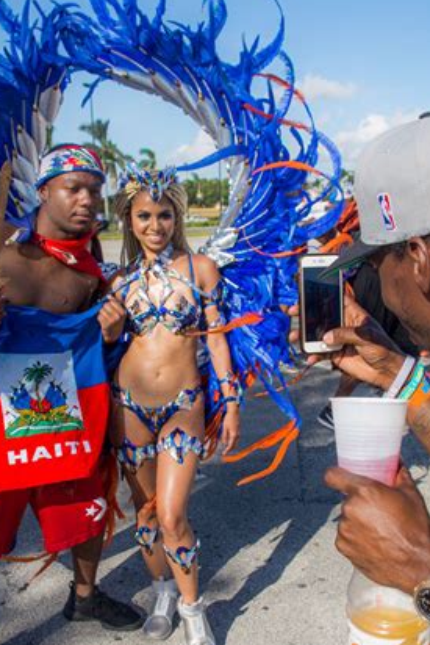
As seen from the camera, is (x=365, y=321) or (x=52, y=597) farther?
(x=52, y=597)

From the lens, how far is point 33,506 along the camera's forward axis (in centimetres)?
311

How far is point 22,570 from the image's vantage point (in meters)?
3.77

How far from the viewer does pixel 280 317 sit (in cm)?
378

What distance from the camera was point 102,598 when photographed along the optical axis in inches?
128

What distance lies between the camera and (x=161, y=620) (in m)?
3.18

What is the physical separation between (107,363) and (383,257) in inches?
66.6

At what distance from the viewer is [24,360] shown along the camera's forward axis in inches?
114

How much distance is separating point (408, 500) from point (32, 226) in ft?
7.25

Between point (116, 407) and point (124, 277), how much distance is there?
605mm

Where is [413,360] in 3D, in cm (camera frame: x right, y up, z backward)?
(64, -13, -232)

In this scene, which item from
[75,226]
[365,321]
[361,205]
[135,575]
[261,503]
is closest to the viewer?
[361,205]

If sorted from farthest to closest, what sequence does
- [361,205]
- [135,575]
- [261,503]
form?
[261,503] → [135,575] → [361,205]

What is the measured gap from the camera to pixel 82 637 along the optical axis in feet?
10.3

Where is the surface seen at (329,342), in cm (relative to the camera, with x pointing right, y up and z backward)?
(39, -7, -246)

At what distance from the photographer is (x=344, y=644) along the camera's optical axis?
3050 millimetres

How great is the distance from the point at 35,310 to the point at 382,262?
155cm

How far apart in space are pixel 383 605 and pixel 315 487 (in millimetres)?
2814

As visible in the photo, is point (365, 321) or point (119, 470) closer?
point (365, 321)

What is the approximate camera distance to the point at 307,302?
2.47 metres

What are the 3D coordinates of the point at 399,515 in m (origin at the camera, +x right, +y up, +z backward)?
(0.41, -0.43, -1.58)

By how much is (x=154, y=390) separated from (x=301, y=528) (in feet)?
5.08

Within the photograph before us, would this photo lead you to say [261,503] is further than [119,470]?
Yes
